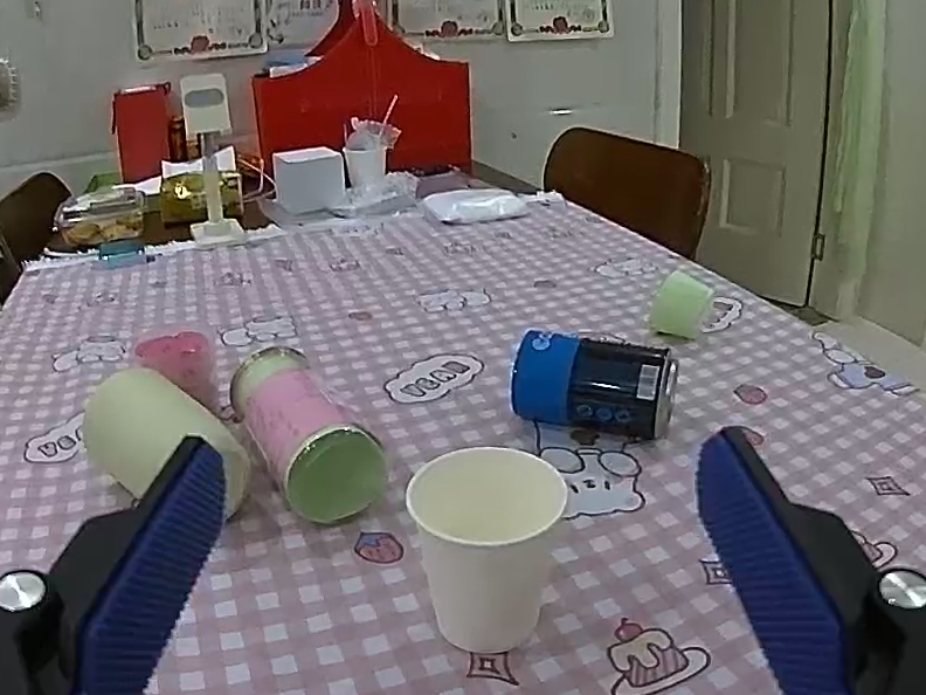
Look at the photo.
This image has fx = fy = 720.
Prompt: Two claims: the white paper cup seen at (486, 506) is to the left of the pink cup seen at (181, 358), or the white paper cup seen at (486, 506) is to the right of the pink cup seen at (181, 358), from the camera's view. Which direction appears in the false claim: left or right?
Response: left

Prompt: To pan the camera from the pink cup seen at (181, 358) toward the white paper cup seen at (486, 506), which way should it turn, right or left?
Response: right

Prompt: If depth keying removed only the more distant of the pink cup seen at (181, 358) and the white paper cup seen at (486, 506), would the white paper cup seen at (486, 506) disappear from the picture?
Response: no

Prompt: Does `assert z(the pink cup seen at (181, 358)) >= z(the white paper cup seen at (486, 506))` pass, with z the distance along the camera's optical axis?
Response: yes

